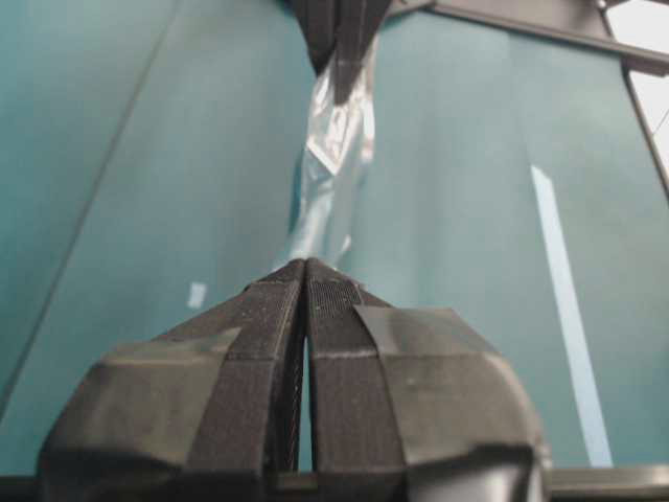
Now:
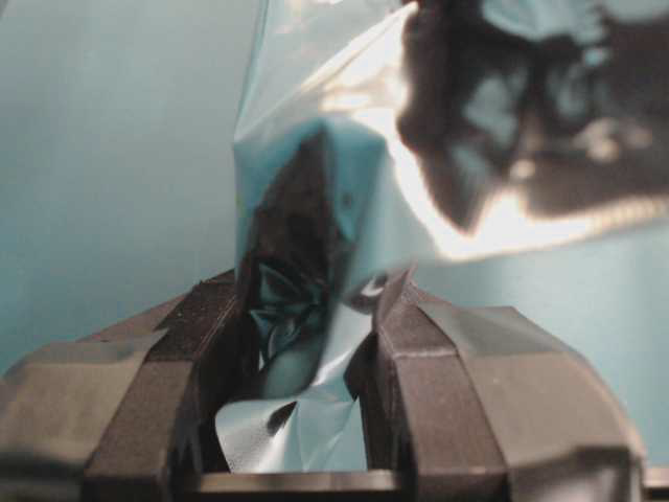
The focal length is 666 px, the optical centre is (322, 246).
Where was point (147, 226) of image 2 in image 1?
[202, 271]
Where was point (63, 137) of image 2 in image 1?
[166, 234]
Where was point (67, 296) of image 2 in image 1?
[170, 294]
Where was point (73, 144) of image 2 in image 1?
[170, 238]
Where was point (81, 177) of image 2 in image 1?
[174, 250]
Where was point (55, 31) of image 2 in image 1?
[161, 191]
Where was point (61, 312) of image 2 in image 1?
[168, 299]
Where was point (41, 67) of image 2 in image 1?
[155, 206]
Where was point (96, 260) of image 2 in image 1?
[181, 282]
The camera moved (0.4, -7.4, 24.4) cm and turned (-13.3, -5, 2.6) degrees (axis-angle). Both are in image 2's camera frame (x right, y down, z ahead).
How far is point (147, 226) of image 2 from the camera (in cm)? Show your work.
In image 1: (202, 271)
Lens distortion: small
With the camera's turn undone = (202, 271) rotated by (13.3, 5, -2.6) degrees = (258, 120)
Parallax in x = 258 - 147 = 111 px
Pixels from centre = 258 - 322 = -64 px
Depth = (focal length * move right - pixels from centre * move ahead) / parallax = (666 * 0.4 - (-64) * 24.4) / 111 = (266.4 - (-1561.6)) / 111 = 1828 / 111 = 16.5 cm
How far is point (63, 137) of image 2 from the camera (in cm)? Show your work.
In image 1: (166, 234)
Lens distortion: small
With the camera's turn undone = (166, 234) rotated by (13.3, 5, -2.6) degrees = (219, 83)
Parallax in x = 219 - 63 = 156 px
Pixels from centre = 219 - 322 = -103 px
Depth = (focal length * move right - pixels from centre * move ahead) / parallax = (666 * 0.4 - (-103) * 24.4) / 156 = (266.4 - (-2513.2)) / 156 = 2779.6 / 156 = 17.8 cm
